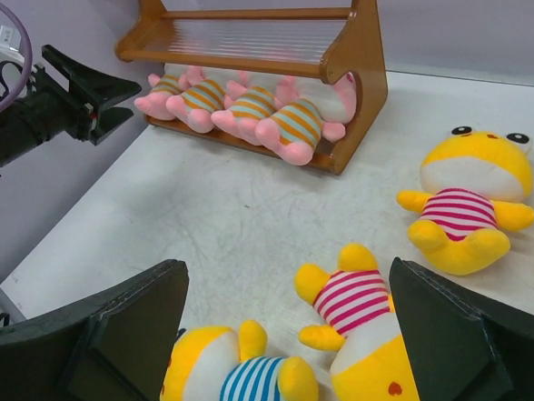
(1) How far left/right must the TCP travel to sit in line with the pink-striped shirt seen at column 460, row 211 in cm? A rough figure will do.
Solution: 19 centimetres to the right.
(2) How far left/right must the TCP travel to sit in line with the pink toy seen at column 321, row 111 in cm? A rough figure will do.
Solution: 5 centimetres to the right.
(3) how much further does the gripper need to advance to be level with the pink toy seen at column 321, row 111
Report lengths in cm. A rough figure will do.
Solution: ~38 centimetres.
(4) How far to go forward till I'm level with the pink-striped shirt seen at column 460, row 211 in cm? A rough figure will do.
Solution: ~17 centimetres.
